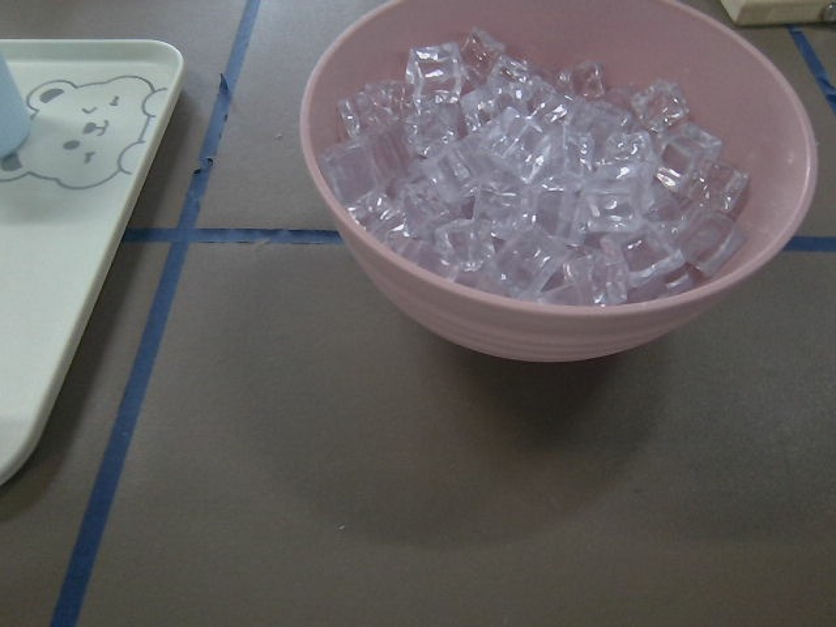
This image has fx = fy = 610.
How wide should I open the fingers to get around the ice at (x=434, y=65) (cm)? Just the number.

2.9

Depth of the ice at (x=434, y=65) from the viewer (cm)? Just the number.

29.8

